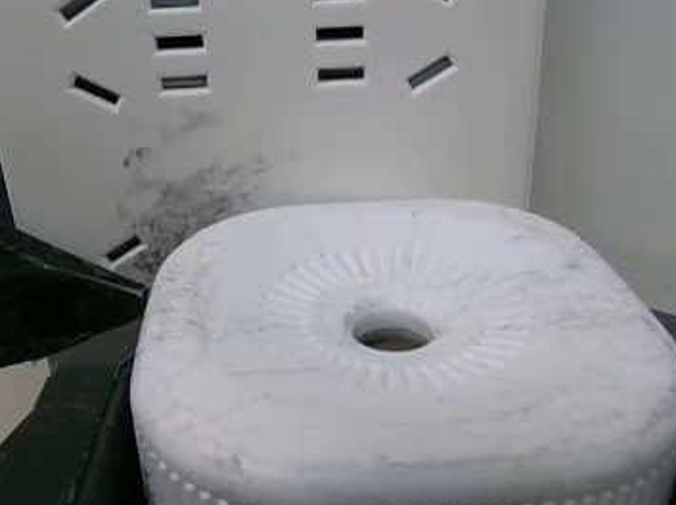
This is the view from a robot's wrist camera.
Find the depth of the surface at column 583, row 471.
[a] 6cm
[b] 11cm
[a]
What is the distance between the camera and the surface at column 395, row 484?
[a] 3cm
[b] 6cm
[b]
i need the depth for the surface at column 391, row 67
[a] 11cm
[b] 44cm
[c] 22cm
[a]
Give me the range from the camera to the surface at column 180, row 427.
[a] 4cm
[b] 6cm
[b]
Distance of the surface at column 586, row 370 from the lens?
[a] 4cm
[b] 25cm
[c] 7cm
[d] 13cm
[c]
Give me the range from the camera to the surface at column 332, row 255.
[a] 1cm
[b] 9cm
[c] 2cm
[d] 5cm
[b]
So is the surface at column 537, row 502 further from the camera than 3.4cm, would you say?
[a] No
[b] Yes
[b]
